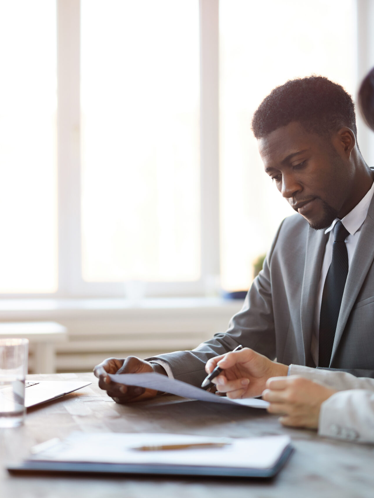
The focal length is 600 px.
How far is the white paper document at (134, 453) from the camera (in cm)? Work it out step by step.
Edge pixels: (32, 448), (283, 451)
Real size ≈ 32.6 cm
Size in the image = √((283 - 32)² + (451 - 448)²) = 251 px
Distance = focal length × real size / size in the image = 600 × 32.6 / 251 = 77.9 cm
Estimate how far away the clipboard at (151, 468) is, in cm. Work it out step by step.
Edge pixels: (8, 470), (290, 456)
Real size ≈ 34.2 cm
Size in the image = √((290 - 8)² + (470 - 456)²) = 282 px
Distance = focal length × real size / size in the image = 600 × 34.2 / 282 = 72.8 cm
